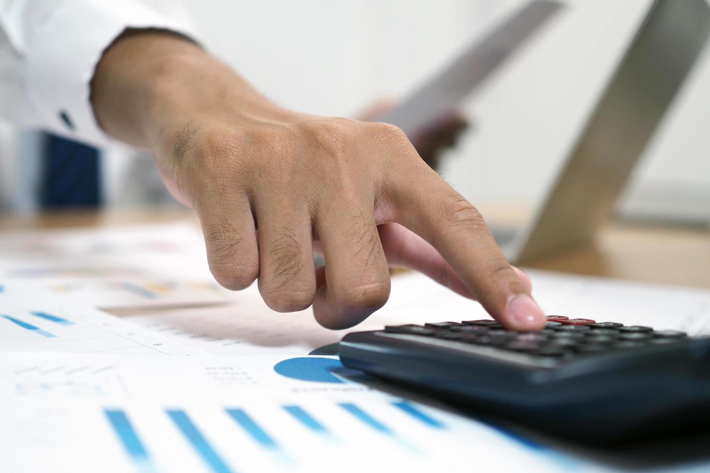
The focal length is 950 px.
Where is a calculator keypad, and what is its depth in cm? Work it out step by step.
Location: (546, 337)
Endpoints: (385, 330), (683, 339)
Span in pixels = √((683 - 385)² + (339 - 330)²) = 298 px
Actual span ≈ 9.6 cm
Distance from the camera = focal length × actual span / span in pixels = 950 × 9.6 / 298 = 30.6 cm
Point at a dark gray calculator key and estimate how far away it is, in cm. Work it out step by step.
Location: (409, 329)
Endpoints: (385, 328), (435, 330)
Span in pixels = √((435 - 385)² + (330 - 328)²) = 50 px
Actual span ≈ 1.8 cm
Distance from the camera = focal length × actual span / span in pixels = 950 × 1.8 / 50 = 34.2 cm
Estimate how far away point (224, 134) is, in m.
0.38
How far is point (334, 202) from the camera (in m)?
0.36
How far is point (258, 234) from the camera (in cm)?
37.3
